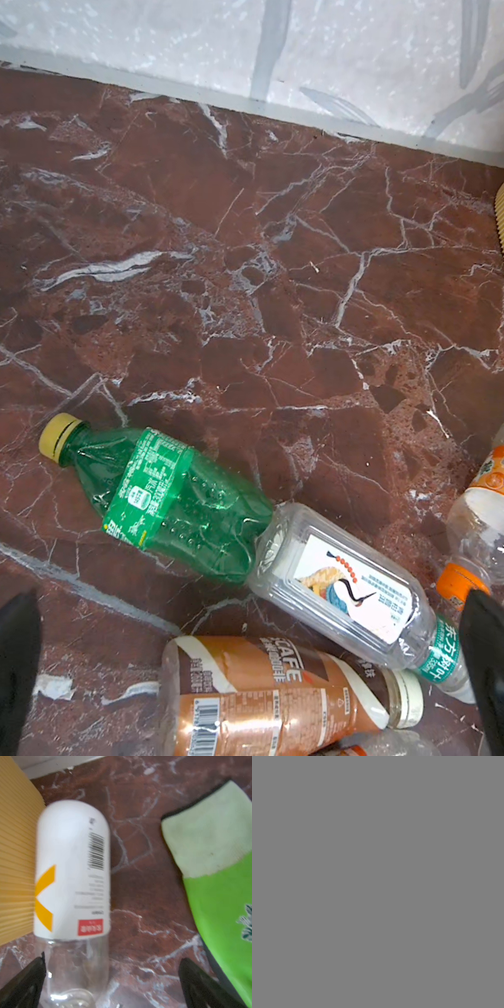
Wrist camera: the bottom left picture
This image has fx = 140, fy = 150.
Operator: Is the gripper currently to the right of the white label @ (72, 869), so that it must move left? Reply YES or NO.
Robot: YES
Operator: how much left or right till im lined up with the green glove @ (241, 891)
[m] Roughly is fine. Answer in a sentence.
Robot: The horizontal offset in the image from the tool tip to the green glove @ (241, 891) is 0.12 m to the right.
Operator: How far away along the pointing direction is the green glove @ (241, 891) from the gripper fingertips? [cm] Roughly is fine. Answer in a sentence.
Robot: The gripper's remaining advance to be level with the green glove @ (241, 891) is 5 cm.
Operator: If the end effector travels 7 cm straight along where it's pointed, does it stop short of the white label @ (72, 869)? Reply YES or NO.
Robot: NO
